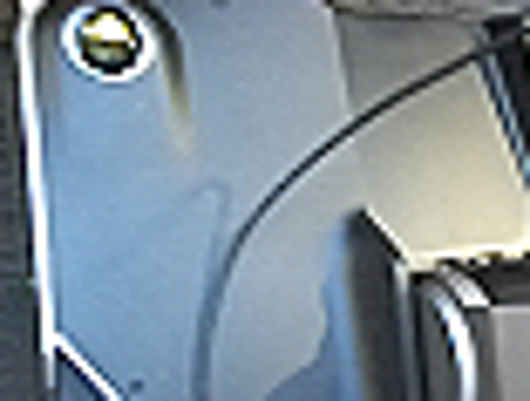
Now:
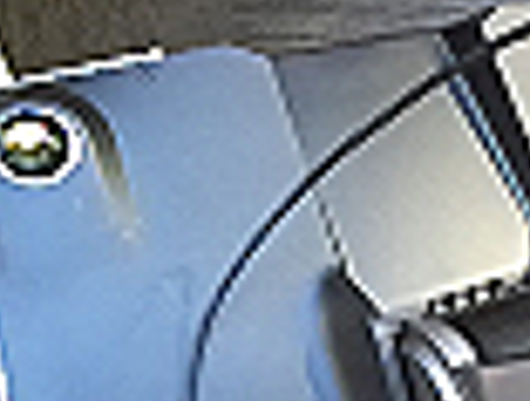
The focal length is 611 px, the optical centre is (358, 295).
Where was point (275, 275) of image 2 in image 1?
[307, 207]
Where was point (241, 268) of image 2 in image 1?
[279, 194]
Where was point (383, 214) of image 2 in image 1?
[409, 174]
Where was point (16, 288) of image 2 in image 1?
[74, 170]
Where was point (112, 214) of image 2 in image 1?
[169, 121]
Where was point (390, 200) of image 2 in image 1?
[417, 163]
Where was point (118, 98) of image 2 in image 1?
[191, 16]
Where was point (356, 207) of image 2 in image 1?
[386, 162]
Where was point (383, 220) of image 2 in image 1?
[408, 181]
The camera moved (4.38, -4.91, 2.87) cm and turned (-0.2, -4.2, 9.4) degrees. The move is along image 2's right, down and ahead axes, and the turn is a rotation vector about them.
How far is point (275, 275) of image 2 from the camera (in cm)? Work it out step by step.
Match in image 1: (307, 207)
Lens distortion: small
With the camera's turn undone = (307, 207) rotated by (0.2, 4.2, -9.4) degrees = (338, 211)
Disparity in y = 211 - 275 = -64 px
Pixels from centre = 211 - 295 = -84 px
Depth = (focal length × move down - pixels from centre × move ahead) / disparity = (611 × (-4.91) - (-84) × 2.87) / (-64) = (-3000.01 - (-241.08)) / (-64) = -2758.93 / (-64) = 43.1 cm
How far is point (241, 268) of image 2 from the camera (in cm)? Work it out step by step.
Match in image 1: (279, 194)
Lens distortion: small
With the camera's turn undone = (279, 194) rotated by (0.2, 4.2, -9.4) degrees = (309, 203)
Disparity in x = 309 - 241 = 68 px
Pixels from centre = 309 - 358 = -49 px
Depth = (focal length × move right - pixels from centre × move ahead) / disparity = (611 × 4.38 - (-49) × 2.87) / 68 = (2676.18 - (-140.63)) / 68 = 2816.81 / 68 = 41.4 cm
